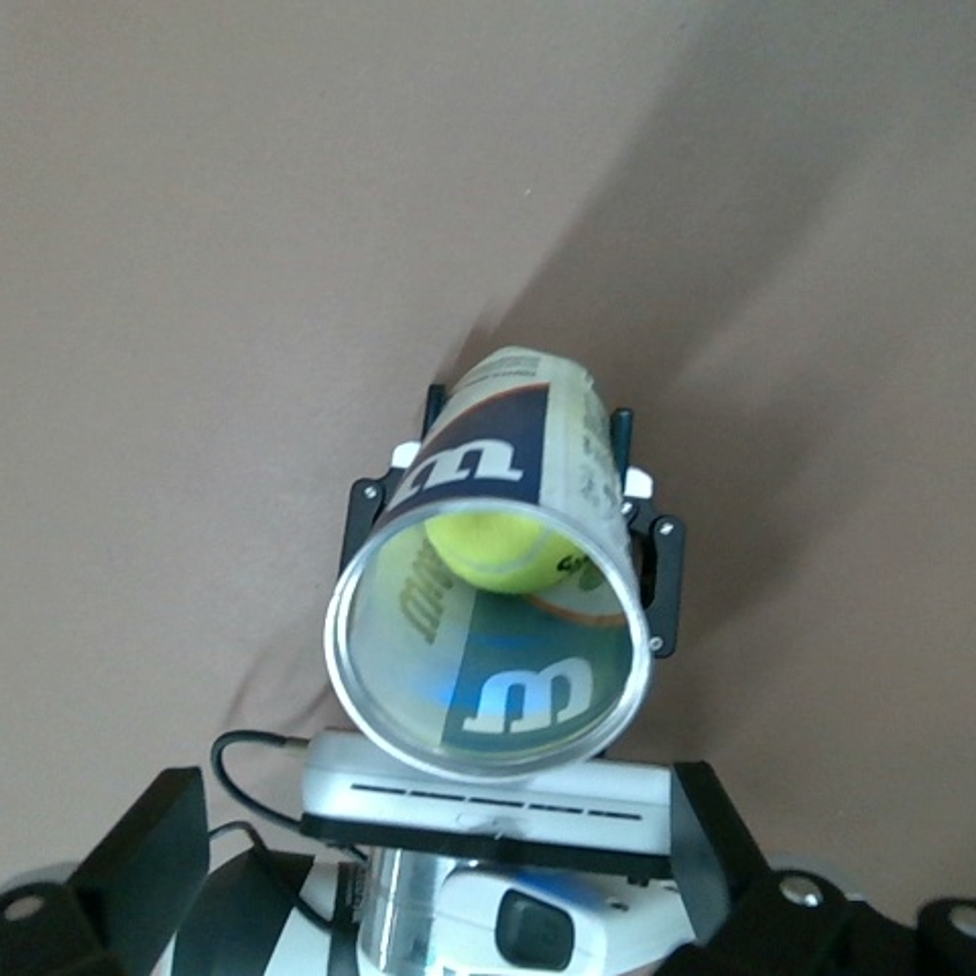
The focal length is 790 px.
gripper pushed 0.1 meters where it points... still short of the can? Answer yes or no.
Answer: no
gripper pushed 0.2 meters where it points... still short of the tennis ball? Answer yes or no.
Answer: no
In the gripper frame, how far must I translate up or down so I'm aligned with the tennis ball (m)?
Answer: up: 0.031 meters
